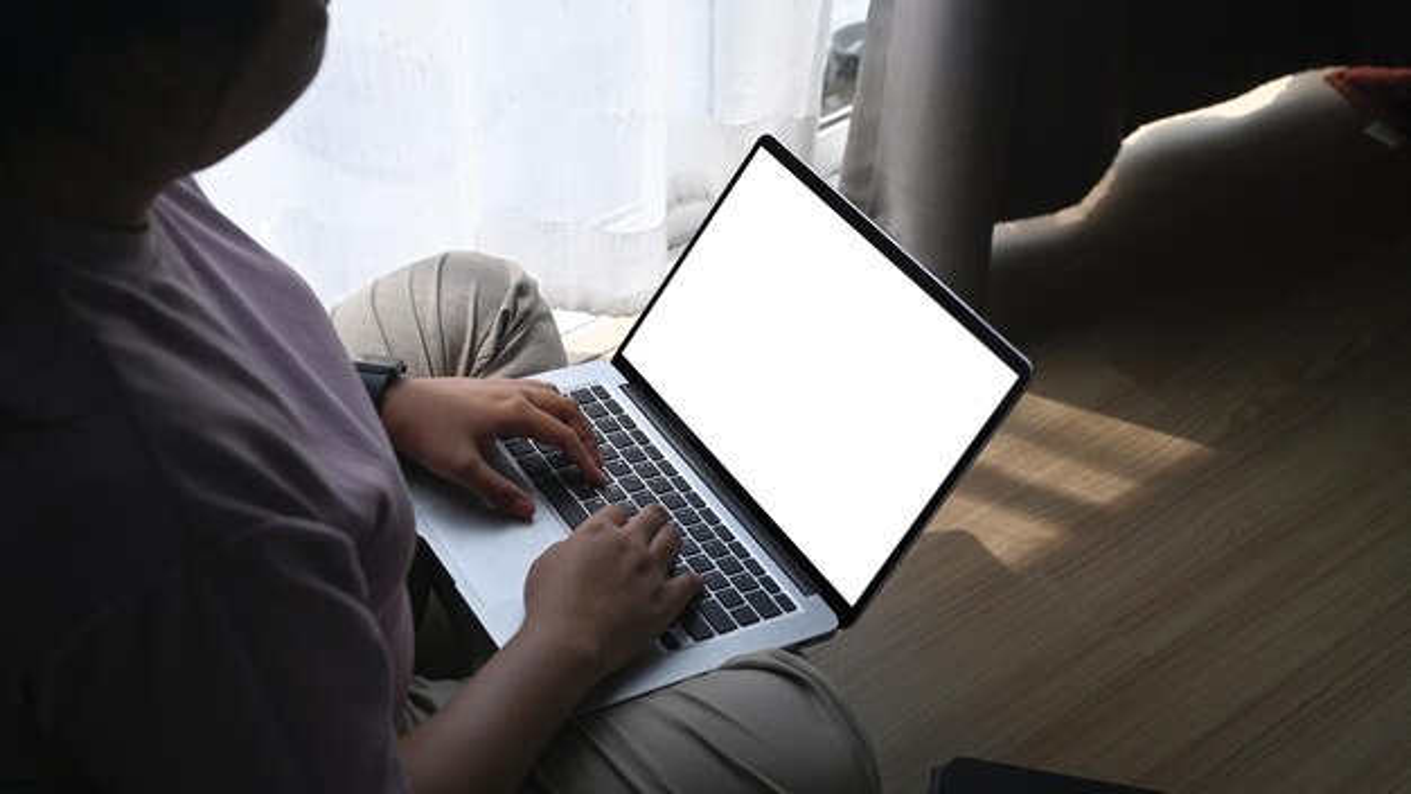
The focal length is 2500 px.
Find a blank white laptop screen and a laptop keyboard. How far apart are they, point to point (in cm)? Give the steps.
Blank white laptop screen: at (817, 371), depth ≈ 193.2 cm
Laptop keyboard: at (677, 497), depth ≈ 191.7 cm
Gap in the image plane ≈ 14.5 cm
Depth gap = 193.2 − 191.7 = 1.5 cm
Distance = √(gap in the image plane² + depth gap²) = √(14.5² + 1.5²) = 14.6 cm
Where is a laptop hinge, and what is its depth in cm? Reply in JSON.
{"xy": [722, 492], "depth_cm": 193.4}
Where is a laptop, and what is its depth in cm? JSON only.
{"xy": [756, 429], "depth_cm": 193.9}
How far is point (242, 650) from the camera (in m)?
1.394
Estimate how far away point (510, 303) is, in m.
1.998
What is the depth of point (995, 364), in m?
1.831
